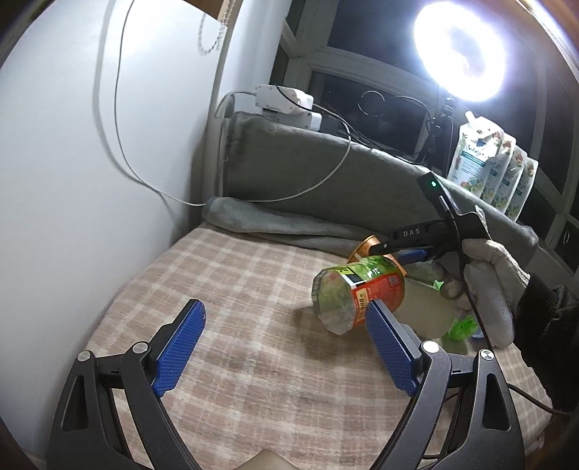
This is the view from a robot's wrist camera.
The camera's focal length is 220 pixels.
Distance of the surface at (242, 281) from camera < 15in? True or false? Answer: true
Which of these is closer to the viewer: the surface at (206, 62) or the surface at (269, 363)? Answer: the surface at (269, 363)
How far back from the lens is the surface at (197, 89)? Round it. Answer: 12in
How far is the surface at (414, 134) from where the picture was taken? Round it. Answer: 38in
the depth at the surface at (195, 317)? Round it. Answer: 4in
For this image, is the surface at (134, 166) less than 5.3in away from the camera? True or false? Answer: false
